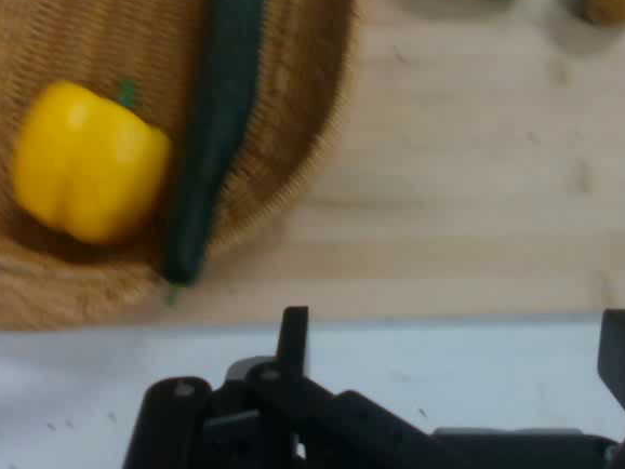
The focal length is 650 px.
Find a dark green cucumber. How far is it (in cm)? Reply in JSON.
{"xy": [227, 82], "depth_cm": 36.4}
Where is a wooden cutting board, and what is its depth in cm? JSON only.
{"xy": [506, 176], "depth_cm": 40.9}
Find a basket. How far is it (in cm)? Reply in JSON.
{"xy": [85, 17], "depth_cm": 41.8}
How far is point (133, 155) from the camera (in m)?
0.358
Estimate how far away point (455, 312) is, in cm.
38.5
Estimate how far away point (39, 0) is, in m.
0.417
